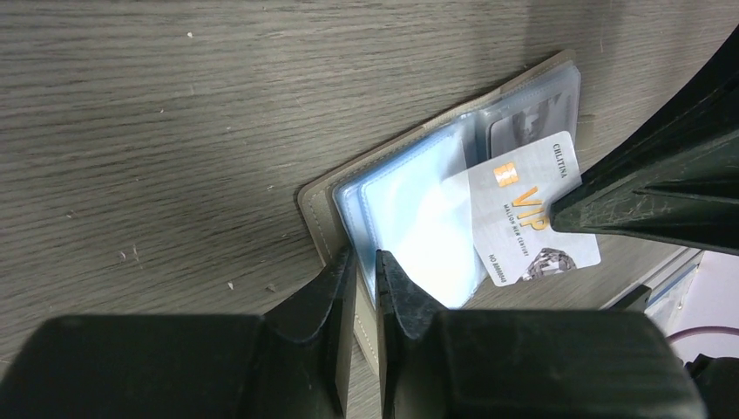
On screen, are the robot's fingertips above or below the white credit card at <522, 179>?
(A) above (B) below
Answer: (B)
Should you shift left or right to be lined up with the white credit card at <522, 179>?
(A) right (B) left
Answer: (A)
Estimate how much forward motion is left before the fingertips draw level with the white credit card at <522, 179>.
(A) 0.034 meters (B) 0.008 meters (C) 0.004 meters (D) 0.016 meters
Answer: (A)
